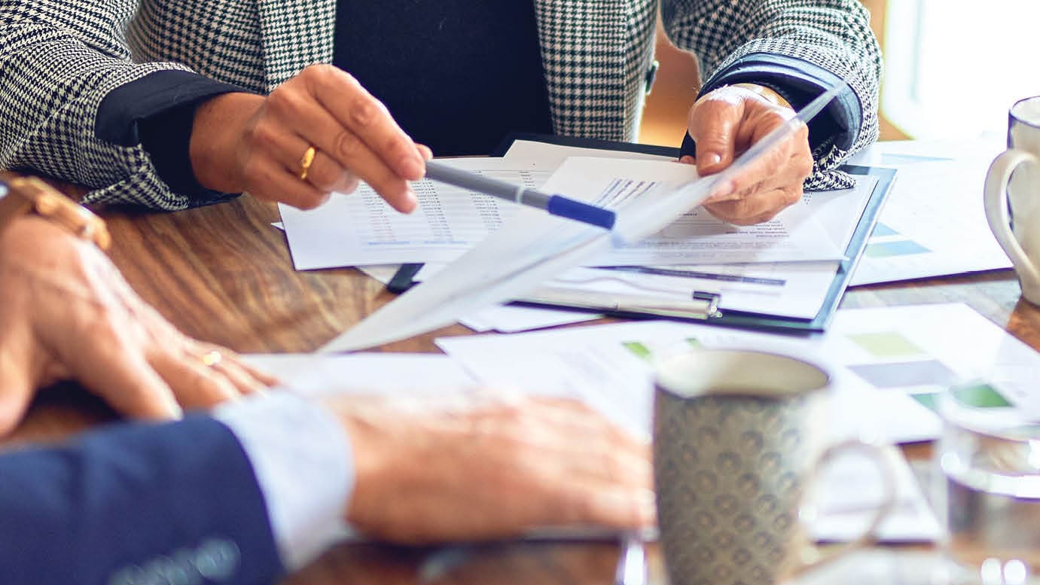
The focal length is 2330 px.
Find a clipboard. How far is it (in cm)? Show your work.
Location: (700, 301)
Edges: (404, 264), (860, 261)
Span in pixels = √((860 − 404)² + (264 − 261)²) = 456 px
Physical span ≈ 22.2 cm
Depth = focal length × physical span ÷ span in pixels = 2330 × 22.2 ÷ 456 = 113.4 cm
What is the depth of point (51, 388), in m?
1.025
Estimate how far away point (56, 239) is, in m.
1.050
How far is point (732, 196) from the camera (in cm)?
125.7
